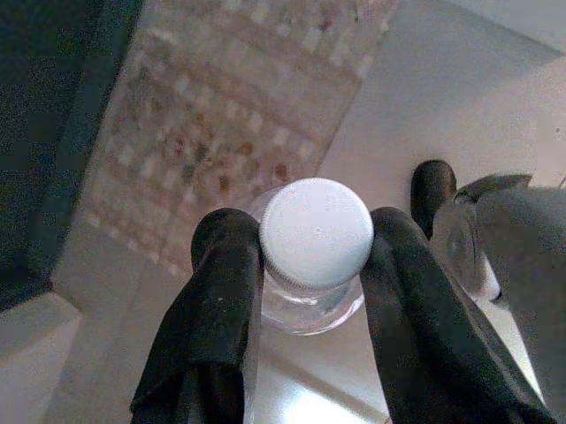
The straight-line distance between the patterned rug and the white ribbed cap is 603 millimeters.
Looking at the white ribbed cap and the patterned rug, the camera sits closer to the white ribbed cap.
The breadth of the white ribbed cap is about 27 millimeters.
